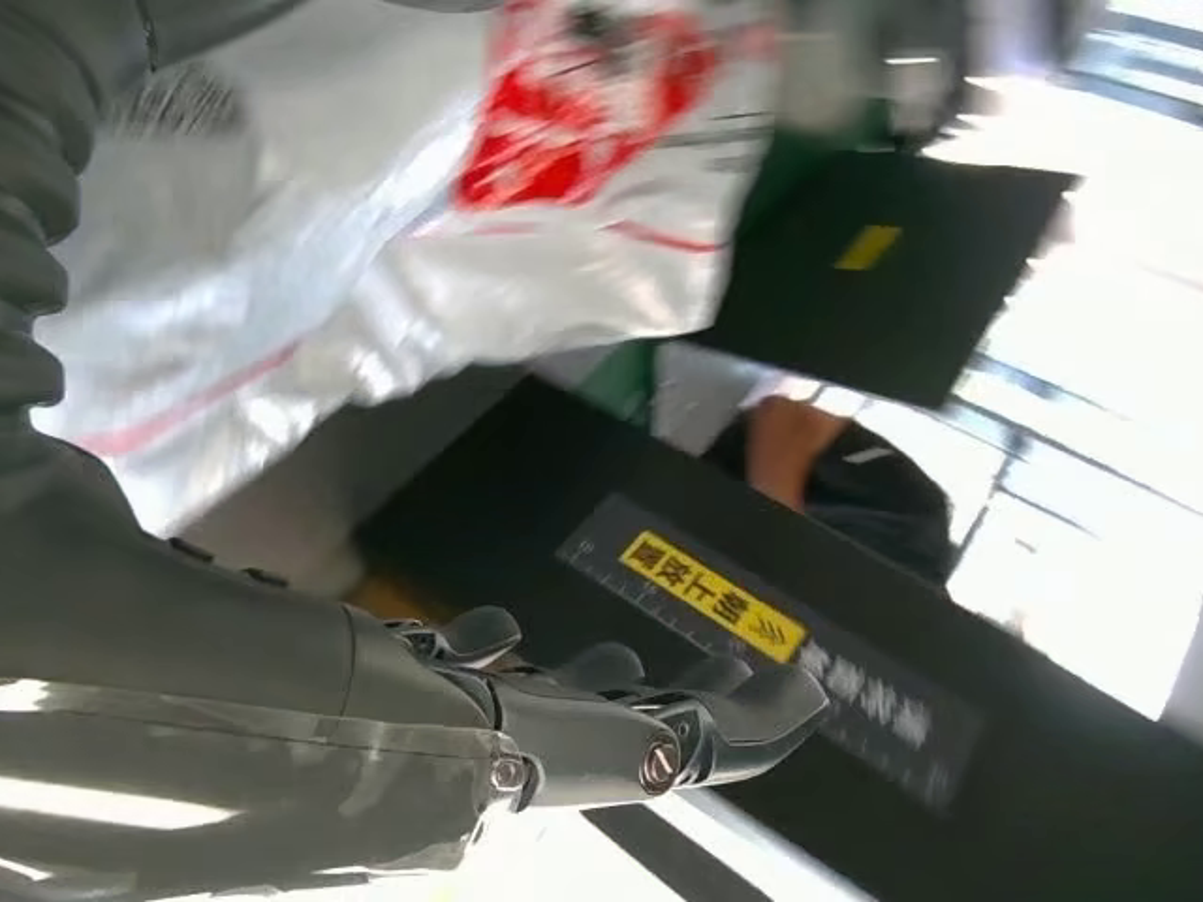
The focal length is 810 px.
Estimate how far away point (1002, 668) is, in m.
0.363
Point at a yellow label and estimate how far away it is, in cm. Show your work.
Pixel: (651, 555)
Edges: (630, 543), (796, 648)
Apparent size = sqrt((796 - 630)**2 + (648 - 543)**2) = 196 px
True size ~ 9.2 cm
Depth = focal length * true size / apparent size = 810 * 9.2 / 196 = 38.0 cm
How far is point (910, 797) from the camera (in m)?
0.331
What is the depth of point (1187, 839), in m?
0.316
